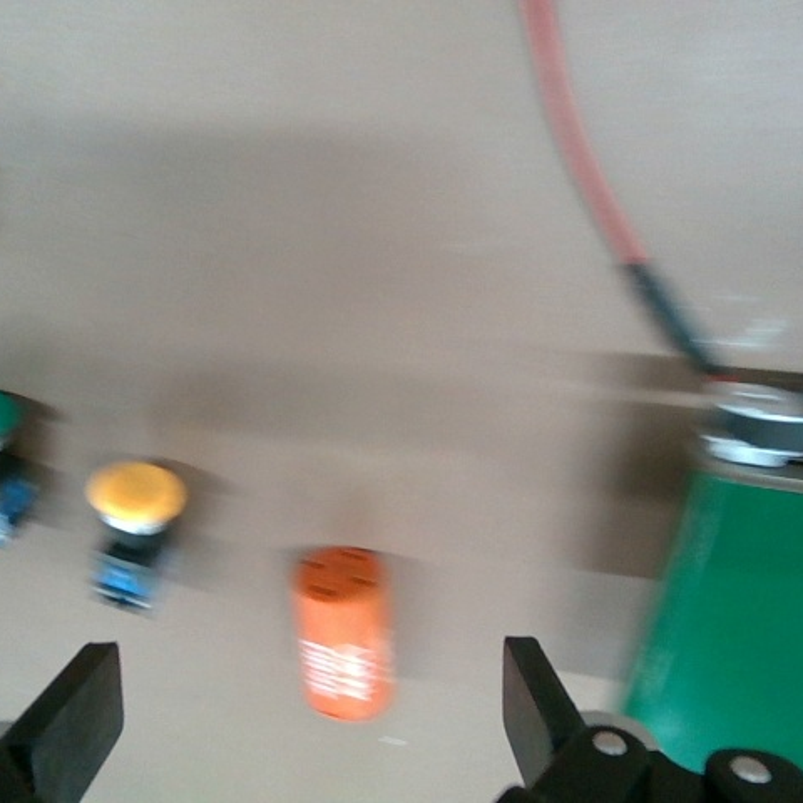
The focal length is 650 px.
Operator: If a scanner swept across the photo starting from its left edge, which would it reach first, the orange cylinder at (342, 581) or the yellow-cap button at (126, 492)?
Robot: The yellow-cap button
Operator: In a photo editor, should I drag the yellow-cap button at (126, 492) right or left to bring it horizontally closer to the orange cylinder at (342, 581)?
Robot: Right
